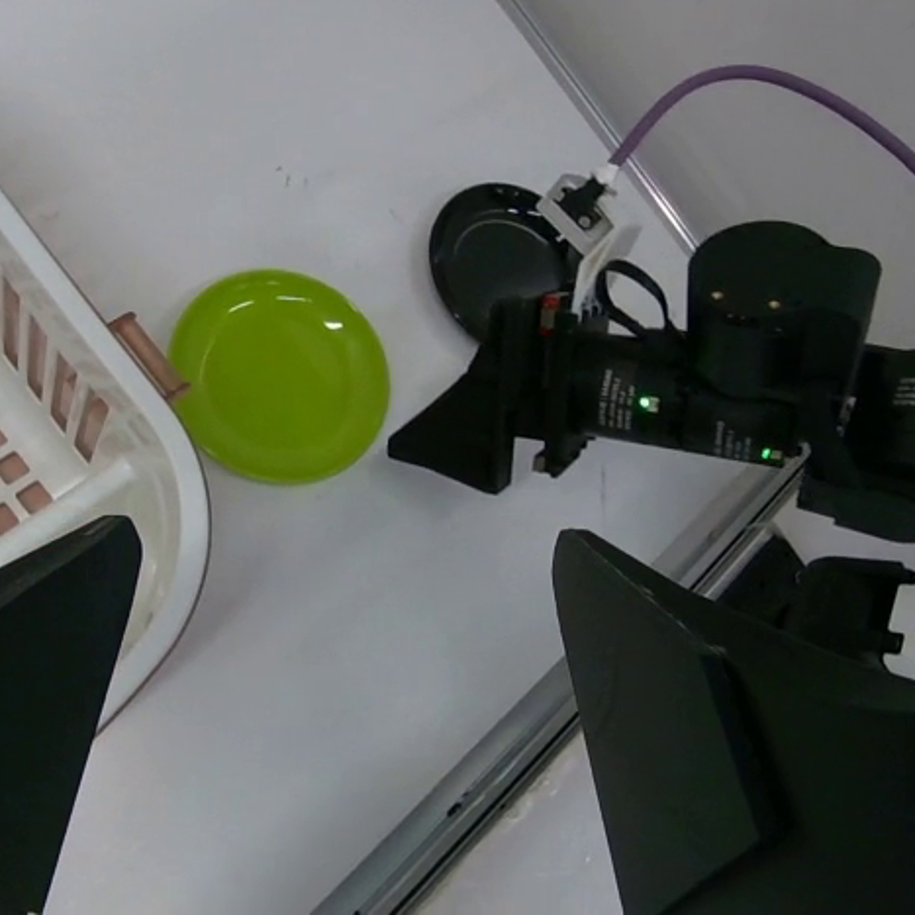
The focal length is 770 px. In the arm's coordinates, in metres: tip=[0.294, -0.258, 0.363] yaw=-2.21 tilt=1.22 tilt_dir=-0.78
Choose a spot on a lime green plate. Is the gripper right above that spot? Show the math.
Lime green plate: pixel (287, 400)
Spot straight below the gripper: (164, 648)
Gap right in the picture ≈ 0.067 m
Gap up in the picture ≈ 0.165 m
Picture right, in the arm's axes = (cos(yaw), sin(yaw)) = (cos(-2.21), sin(-2.21)) = (-0.597, -0.803)
Picture up, in the arm's axes = (-sin(yaw), cos(yaw)) = (0.803, -0.597)
Move = gap right × picture right + gap up × picture up = 0.067 × (-0.597, -0.803) + 0.165 × (0.803, -0.597) = (0.092, -0.152) m
New position = tip + move = (0.294, -0.258) + (0.092, -0.152) = (0.386, -0.410) m
Length of the move = √(0.092² + (-0.152)²) = 0.178 m
Lined up (within 0.02 m)? 0.178 ≥ 0.02, so no
